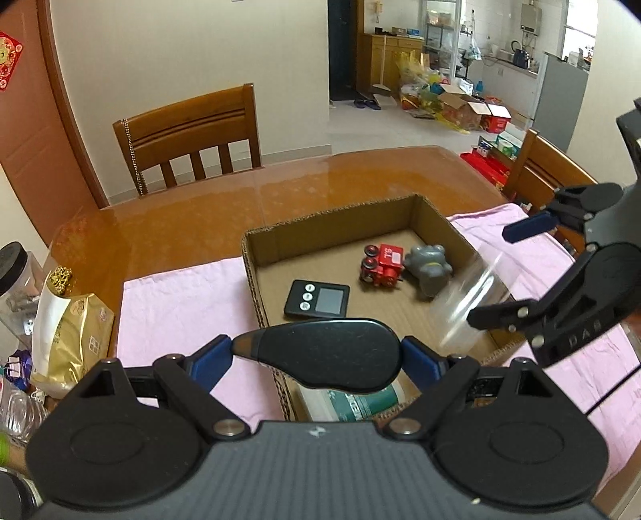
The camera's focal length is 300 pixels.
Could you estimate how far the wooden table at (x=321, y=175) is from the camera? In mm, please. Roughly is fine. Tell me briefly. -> Depth: 556 mm.
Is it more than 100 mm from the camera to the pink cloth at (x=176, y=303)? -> yes
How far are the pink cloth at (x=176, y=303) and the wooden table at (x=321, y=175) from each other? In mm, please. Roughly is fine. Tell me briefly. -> Approximately 356 mm.
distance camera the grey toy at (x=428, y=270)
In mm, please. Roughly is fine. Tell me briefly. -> 313 mm.
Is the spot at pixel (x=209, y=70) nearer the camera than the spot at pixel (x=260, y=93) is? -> yes
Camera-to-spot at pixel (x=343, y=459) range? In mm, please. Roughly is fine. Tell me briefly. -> Maybe 50 mm.
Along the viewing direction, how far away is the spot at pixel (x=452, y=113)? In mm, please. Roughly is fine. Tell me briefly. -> Roughly 2628 mm.
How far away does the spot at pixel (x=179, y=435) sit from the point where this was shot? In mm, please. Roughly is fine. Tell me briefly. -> Around 53 mm.
